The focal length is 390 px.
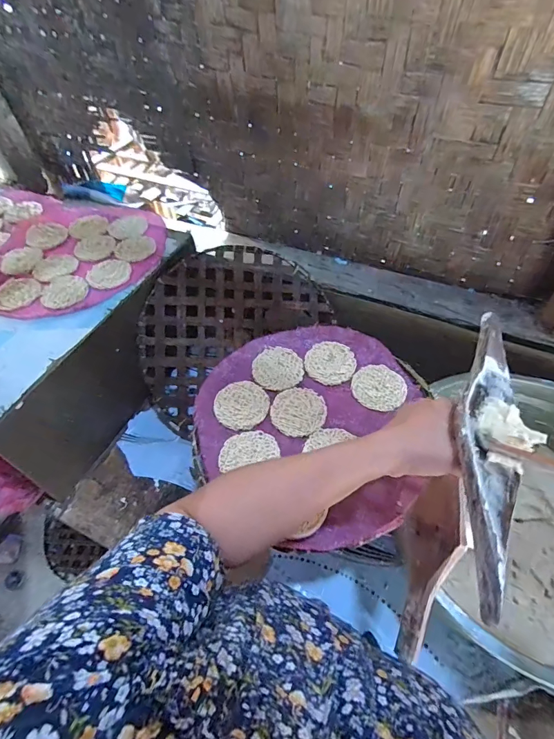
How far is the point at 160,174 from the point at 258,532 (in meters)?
1.243

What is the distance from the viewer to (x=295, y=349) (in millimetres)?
633

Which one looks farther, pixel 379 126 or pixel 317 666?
pixel 379 126

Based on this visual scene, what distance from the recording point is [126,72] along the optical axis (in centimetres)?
85.1

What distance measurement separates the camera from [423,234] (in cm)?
82.6

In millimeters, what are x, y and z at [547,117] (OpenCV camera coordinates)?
(409, -380, 585)

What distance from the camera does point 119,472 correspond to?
73.4cm

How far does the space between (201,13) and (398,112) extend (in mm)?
389

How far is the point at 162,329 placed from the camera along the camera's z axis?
73.2 cm

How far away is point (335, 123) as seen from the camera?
2.374ft

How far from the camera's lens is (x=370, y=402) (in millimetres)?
561

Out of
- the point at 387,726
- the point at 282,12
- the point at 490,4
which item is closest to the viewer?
the point at 387,726

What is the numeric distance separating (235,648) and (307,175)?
0.835 m

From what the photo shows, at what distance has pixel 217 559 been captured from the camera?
0.323 m

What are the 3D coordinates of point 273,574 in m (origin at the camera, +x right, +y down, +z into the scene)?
(-0.005, 0.328, 0.620)

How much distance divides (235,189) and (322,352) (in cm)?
56.2

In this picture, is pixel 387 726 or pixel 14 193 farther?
pixel 14 193

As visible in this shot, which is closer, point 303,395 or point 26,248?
point 303,395

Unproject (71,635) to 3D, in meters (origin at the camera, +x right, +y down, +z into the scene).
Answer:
(-0.108, 0.140, 0.204)

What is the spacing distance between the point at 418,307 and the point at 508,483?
62.3 cm

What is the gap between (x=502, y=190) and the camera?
69.2 cm

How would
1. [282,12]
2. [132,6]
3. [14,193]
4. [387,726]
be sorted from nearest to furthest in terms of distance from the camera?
[387,726], [282,12], [132,6], [14,193]

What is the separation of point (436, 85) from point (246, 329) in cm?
50.9
